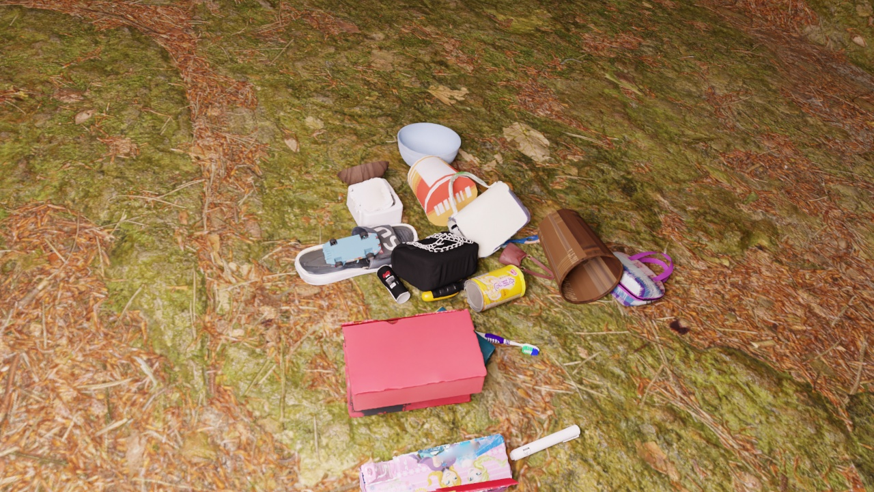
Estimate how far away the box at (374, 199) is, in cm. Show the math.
Edge pixels: (346, 204), (402, 205)
Physical span ~ 12.0 cm
Apparent span = sqrt((402 - 346)**2 + (205 - 204)**2) = 56 px
Focal length ~ 630 px
Depth = focal length * physical span / apparent span = 630 * 12.0 / 56 = 135.0 cm
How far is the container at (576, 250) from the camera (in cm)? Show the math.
Edge pixels: (542, 219), (606, 295)
Physical span ~ 20.3 cm
Apparent span = sqrt((606 - 542)**2 + (295 - 219)**2) = 99 px
Depth = focal length * physical span / apparent span = 630 * 20.3 / 99 = 129.2 cm
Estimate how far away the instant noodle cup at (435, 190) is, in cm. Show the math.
Edge pixels: (417, 160), (462, 208)
Physical span ~ 14.4 cm
Apparent span = sqrt((462 - 417)**2 + (208 - 160)**2) = 66 px
Depth = focal length * physical span / apparent span = 630 * 14.4 / 66 = 137.5 cm
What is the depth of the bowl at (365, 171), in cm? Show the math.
Edge pixels: (338, 177), (388, 164)
Physical span ~ 11.6 cm
Apparent span = sqrt((388 - 338)**2 + (177 - 164)**2) = 52 px
Depth = focal length * physical span / apparent span = 630 * 11.6 / 52 = 140.5 cm
